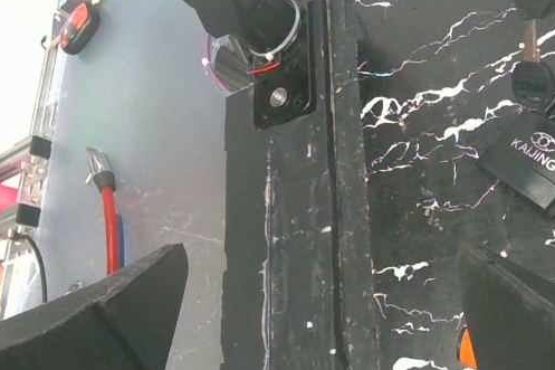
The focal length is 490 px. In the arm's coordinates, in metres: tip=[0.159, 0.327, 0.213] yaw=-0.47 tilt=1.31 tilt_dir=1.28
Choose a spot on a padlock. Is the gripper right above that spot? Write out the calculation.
Padlock: at (539, 155)
Where the gripper would land: (494, 320)
Offset right in the image ≈ 0.047 m
Offset up in the image ≈ 0.089 m
Image right, in the arm's axes = (cos(yaw), sin(yaw)) = (cos(-0.47), sin(-0.47)) = (0.892, -0.453)
Image up, in the arm's axes = (-sin(yaw), cos(yaw)) = (0.453, 0.892)
Move = offset right × image right + offset up × image up = 0.047 × (0.892, -0.453) + 0.089 × (0.453, 0.892) = (0.082, 0.058) m
New position = tip + move = (0.159, 0.327) + (0.082, 0.058) = (0.241, 0.385) m
Length of the move = √(0.082² + 0.058²) = 0.100 m
Lined up (within 0.02 m)? 0.100 ≥ 0.02, so no
